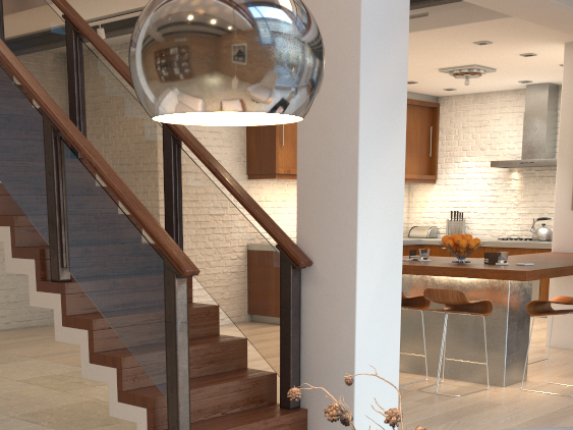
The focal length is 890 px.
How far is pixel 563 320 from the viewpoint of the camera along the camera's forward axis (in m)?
8.57

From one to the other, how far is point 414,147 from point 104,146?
675 cm

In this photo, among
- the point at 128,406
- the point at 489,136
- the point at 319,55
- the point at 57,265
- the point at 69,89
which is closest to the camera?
the point at 319,55

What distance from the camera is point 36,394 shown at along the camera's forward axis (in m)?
6.36

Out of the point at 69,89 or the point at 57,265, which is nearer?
the point at 57,265

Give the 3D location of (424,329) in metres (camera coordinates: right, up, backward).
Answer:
(1.12, -0.92, -7.14)

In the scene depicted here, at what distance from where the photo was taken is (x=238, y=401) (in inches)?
202

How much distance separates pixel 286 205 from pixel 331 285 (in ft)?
19.5

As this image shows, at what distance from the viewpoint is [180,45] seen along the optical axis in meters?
1.38

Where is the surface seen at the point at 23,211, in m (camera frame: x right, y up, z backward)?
(-1.59, 0.02, -5.47)

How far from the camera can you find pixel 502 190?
474 inches

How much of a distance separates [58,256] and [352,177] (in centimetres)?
175

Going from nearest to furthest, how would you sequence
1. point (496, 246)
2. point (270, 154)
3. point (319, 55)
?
point (319, 55), point (270, 154), point (496, 246)

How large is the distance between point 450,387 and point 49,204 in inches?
129

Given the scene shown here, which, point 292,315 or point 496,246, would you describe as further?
point 496,246

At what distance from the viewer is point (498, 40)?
335 inches

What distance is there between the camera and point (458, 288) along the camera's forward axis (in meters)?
6.95

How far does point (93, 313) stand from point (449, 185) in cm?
811

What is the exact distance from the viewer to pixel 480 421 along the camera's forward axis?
18.3 ft

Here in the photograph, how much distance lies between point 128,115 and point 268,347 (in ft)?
6.29

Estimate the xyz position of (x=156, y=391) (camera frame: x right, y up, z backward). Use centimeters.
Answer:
(-72, -96, -480)

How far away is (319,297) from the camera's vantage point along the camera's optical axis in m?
5.17

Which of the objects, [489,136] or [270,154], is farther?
[489,136]
